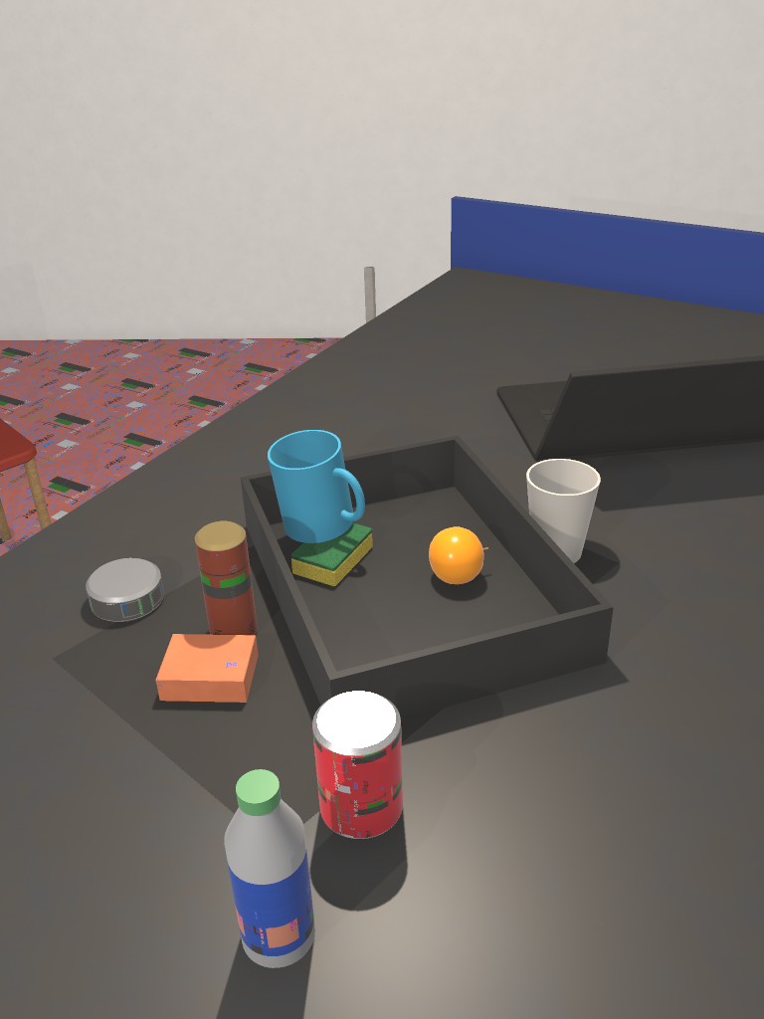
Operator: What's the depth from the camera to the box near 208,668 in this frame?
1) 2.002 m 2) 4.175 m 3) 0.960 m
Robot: 3
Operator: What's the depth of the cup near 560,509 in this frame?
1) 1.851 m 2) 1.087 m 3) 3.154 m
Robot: 2
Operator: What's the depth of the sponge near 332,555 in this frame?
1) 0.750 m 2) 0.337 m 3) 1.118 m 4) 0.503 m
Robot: 3
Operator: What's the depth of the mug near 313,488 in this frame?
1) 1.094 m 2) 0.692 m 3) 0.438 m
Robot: 1
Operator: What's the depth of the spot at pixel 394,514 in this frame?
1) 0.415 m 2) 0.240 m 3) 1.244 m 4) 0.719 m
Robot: 3
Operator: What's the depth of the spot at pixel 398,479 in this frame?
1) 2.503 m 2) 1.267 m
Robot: 2
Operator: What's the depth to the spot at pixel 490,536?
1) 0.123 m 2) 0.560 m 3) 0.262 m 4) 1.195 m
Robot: 4
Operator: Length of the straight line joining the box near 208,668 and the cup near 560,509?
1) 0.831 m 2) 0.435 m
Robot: 2
